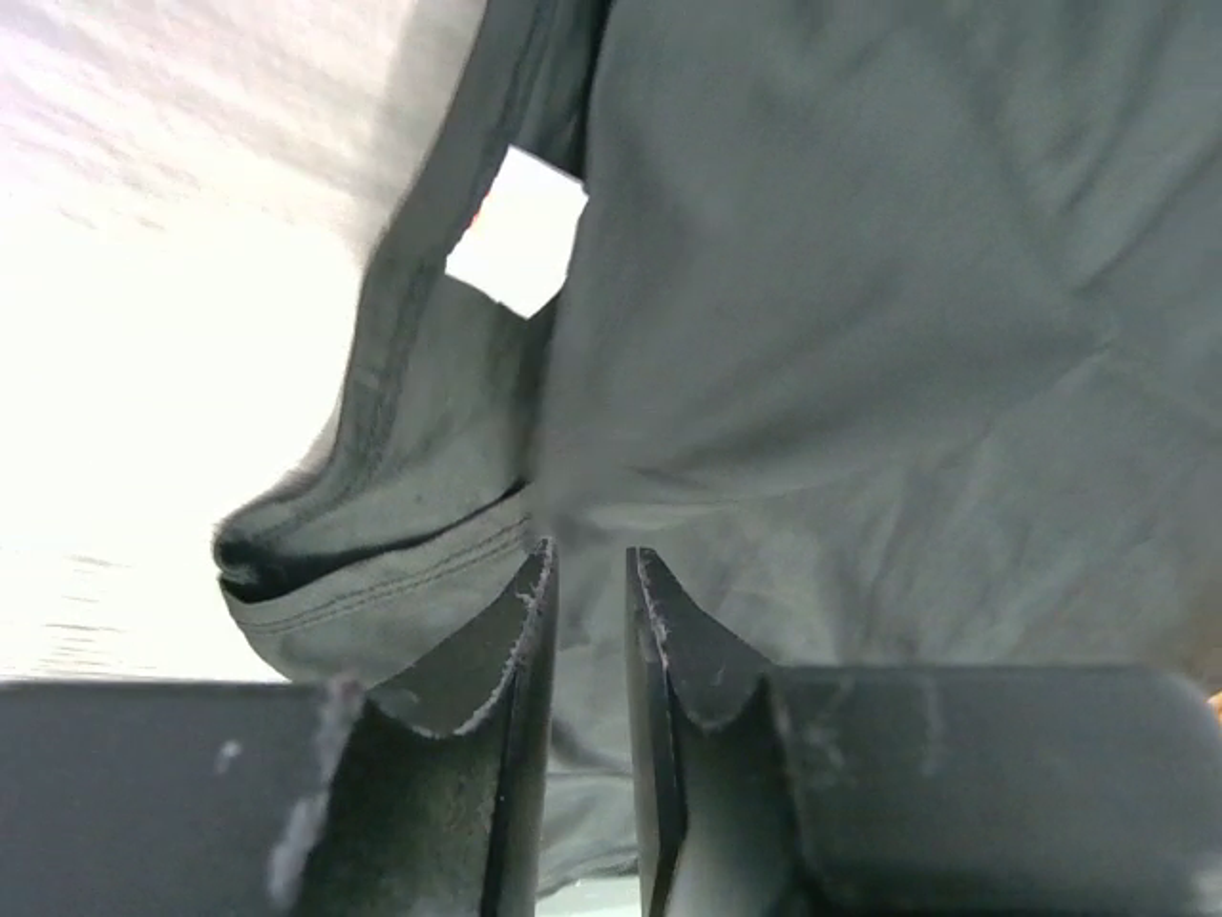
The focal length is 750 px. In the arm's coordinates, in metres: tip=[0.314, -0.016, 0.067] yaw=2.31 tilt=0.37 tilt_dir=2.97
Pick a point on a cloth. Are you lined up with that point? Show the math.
Cloth: pixel (860, 287)
Spot straight below the gripper: (536, 413)
Offset right in the picture ≈ 0.086 m
Offset up in the picture ≈ 0.025 m
Picture right, in the arm's axes = (cos(yaw), sin(yaw)) = (cos(2.31), sin(2.31)) = (-0.674, 0.739)
Picture up, in the arm's axes = (-sin(yaw), cos(yaw)) = (-0.739, -0.674)
Move = offset right × picture right + offset up × picture up = 0.086 × (-0.674, 0.739) + 0.025 × (-0.739, -0.674) = (-0.076, 0.047) m
Goal = tip + move = (0.314, -0.016) + (-0.076, 0.047) = (0.238, 0.031) m
Length of the move = √((-0.076)² + 0.047²) = 0.089 m
Lined up (within 0.02 m)? 0.089 ≥ 0.02, so no
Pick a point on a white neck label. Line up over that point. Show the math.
White neck label: pixel (520, 234)
Spot straight below the gripper: (536, 413)
Offset right in the picture ≈ -0.002 m
Offset up in the picture ≈ 0.048 m
Picture right, in the arm's axes = (cos(yaw), sin(yaw)) = (cos(2.31), sin(2.31)) = (-0.674, 0.739)
Picture up, in the arm's axes = (-sin(yaw), cos(yaw)) = (-0.739, -0.674)
Move = offset right × picture right + offset up × picture up = -0.002 × (-0.674, 0.739) + 0.048 × (-0.739, -0.674) = (-0.034, -0.034) m
Goal = tip + move = (0.314, -0.016) + (-0.034, -0.034) = (0.280, -0.050) m
Length of the move = √((-0.034)² + (-0.034)²) = 0.048 m
Lined up to begin with (within 0.02 m)? 0.048 ≥ 0.02, so no
